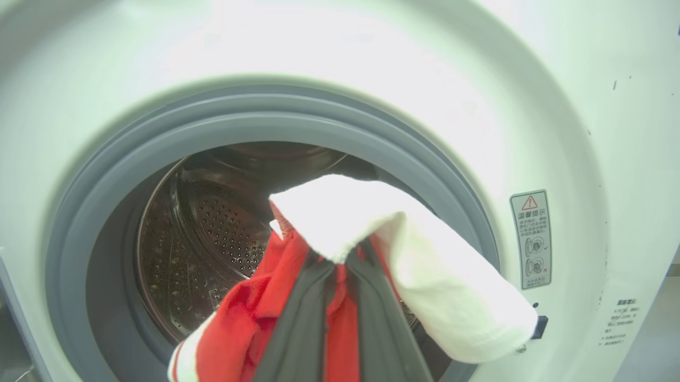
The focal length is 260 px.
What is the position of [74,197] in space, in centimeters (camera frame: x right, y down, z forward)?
(-15.5, -0.4, 14.1)

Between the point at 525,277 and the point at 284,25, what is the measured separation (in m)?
0.23

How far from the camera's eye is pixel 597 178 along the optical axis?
0.16 m

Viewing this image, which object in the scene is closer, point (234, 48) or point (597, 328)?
point (234, 48)

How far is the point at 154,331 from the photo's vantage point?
261mm

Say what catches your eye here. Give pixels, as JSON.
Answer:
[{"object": "clothes", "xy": [424, 265]}]

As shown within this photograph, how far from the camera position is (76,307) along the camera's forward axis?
16.8 cm

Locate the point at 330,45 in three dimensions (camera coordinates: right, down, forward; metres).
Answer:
(-0.006, -0.083, 0.132)

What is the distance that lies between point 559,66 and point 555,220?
0.10m

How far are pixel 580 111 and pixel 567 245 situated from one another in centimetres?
10.0

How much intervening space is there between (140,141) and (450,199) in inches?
7.25

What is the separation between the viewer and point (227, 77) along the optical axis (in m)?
0.13

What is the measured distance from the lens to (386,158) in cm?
15.3

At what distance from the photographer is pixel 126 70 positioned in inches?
5.02

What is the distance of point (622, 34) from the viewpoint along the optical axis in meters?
0.12

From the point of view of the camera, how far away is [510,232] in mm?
181
